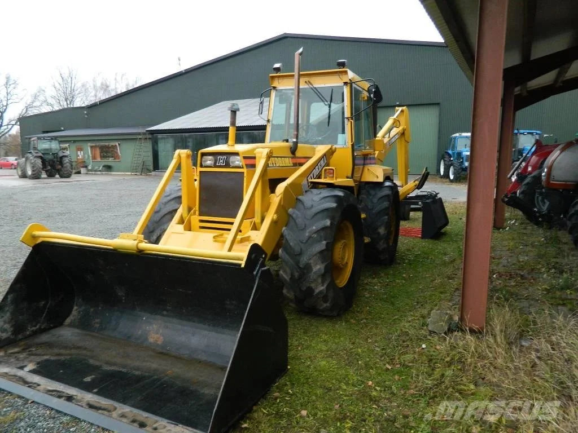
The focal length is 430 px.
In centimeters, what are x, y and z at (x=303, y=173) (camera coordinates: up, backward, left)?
(44, -444, -15)

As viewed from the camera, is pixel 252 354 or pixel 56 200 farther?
pixel 56 200

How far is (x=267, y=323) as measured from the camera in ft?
9.69

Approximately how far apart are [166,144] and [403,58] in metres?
13.8

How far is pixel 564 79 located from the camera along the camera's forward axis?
951 cm

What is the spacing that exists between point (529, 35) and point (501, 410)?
17.5ft

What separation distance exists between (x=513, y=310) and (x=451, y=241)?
12.7ft

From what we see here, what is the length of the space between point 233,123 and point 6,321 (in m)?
2.79

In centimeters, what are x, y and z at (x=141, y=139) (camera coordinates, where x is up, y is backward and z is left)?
(488, -2753, 936)

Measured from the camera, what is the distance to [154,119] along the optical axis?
30250mm

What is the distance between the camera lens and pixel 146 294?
3.67 m

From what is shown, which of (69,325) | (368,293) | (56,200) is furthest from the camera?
(56,200)

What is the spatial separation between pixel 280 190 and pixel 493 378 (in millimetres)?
2286

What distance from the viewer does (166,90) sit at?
29328mm

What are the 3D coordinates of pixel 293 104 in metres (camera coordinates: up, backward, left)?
(1.44, -5.55, -0.05)

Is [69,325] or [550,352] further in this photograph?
[69,325]

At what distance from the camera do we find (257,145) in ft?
14.9

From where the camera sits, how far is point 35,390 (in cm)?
295

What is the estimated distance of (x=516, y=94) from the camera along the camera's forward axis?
10.3 metres

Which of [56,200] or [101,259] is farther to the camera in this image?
[56,200]

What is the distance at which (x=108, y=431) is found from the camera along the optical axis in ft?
8.77

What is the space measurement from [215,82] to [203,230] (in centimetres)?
2453

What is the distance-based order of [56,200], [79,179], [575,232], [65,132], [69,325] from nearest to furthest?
[69,325] < [575,232] < [56,200] < [79,179] < [65,132]
